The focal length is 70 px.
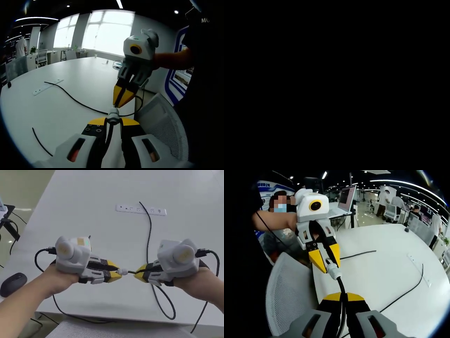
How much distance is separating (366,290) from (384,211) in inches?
144.86

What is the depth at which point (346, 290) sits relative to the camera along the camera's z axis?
0.887 feet

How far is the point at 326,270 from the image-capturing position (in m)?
0.138

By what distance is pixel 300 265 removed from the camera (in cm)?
33.0

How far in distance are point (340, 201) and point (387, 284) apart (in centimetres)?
79.2

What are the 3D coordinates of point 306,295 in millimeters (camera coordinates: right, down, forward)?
(-147, 164, 262)

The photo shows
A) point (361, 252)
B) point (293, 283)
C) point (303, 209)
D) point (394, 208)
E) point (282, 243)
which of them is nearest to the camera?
point (303, 209)

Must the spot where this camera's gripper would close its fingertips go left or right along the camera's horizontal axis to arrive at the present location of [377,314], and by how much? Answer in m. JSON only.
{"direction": "right", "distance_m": 0.028}

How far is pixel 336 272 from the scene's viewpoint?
0.406 ft

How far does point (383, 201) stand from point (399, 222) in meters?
1.124

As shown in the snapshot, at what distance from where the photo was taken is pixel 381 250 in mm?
402

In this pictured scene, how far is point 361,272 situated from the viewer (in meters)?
0.321

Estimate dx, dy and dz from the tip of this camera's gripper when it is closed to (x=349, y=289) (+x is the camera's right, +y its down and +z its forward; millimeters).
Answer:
(30, 68, 146)

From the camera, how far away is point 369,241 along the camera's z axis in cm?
47.0

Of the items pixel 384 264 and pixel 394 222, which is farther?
pixel 394 222

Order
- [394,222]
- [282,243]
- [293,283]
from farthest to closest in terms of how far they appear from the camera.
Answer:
1. [394,222]
2. [282,243]
3. [293,283]

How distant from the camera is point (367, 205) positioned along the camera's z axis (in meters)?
3.444

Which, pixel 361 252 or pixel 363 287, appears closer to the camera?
pixel 363 287

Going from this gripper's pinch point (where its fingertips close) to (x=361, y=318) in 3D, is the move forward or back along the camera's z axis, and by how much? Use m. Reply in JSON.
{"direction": "back", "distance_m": 0.082}

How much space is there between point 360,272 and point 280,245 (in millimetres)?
657

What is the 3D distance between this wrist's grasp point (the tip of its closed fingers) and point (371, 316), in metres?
0.085

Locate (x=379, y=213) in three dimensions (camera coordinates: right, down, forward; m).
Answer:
(1.900, -2.141, 2.812)

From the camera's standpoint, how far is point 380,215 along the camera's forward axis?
113.53 inches

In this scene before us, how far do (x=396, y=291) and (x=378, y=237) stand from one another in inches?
16.21

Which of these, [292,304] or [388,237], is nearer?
[292,304]

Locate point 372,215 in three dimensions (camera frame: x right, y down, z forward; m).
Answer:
(1.693, -2.267, 3.333)
